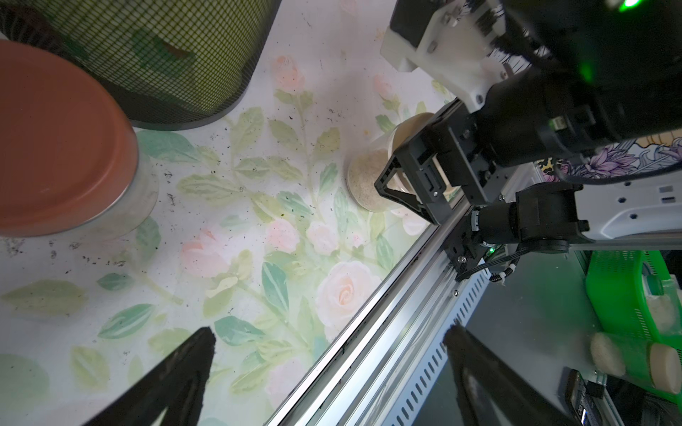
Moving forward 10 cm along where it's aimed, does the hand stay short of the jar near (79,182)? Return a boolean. false
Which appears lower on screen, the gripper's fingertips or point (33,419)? Point (33,419).
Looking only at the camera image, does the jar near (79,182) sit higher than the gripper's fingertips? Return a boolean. True.
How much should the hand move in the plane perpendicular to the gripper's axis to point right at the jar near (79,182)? 12.4 cm to the left and 4.5 cm up.
